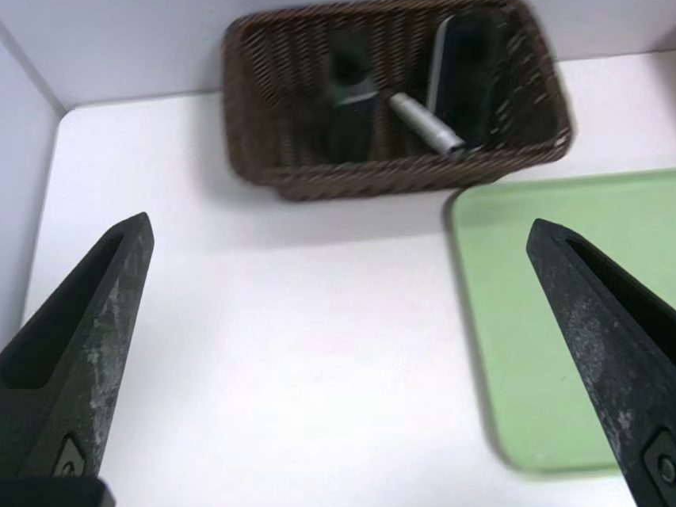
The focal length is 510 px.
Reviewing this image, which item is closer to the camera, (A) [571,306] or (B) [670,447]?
(B) [670,447]

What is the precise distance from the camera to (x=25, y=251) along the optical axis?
0.51 m

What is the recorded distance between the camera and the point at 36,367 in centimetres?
7.6

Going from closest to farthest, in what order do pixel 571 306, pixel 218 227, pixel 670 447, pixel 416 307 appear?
pixel 670 447, pixel 571 306, pixel 416 307, pixel 218 227

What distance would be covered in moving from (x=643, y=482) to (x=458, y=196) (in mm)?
446

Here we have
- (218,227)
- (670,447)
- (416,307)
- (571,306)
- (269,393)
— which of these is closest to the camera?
(670,447)

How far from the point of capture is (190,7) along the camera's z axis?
19.27 inches

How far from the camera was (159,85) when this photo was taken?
0.58m

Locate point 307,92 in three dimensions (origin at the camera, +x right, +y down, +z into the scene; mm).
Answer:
(-36, -182, 572)

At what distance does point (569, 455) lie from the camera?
425 mm

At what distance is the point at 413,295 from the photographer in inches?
19.19

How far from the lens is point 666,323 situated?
91mm

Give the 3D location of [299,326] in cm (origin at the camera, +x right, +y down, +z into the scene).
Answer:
(-3.7, 6.8, 47.5)

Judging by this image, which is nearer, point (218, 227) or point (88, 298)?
point (88, 298)

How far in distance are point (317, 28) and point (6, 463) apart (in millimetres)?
514

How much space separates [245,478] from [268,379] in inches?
3.24

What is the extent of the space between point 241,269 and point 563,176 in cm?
34.4

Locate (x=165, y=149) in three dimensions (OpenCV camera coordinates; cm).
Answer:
(-19.6, -11.8, 56.5)

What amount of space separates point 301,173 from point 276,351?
0.16m

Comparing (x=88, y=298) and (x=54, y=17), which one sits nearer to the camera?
(x=88, y=298)

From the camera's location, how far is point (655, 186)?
53.4 centimetres

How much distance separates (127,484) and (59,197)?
0.31 m

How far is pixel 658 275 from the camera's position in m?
0.49
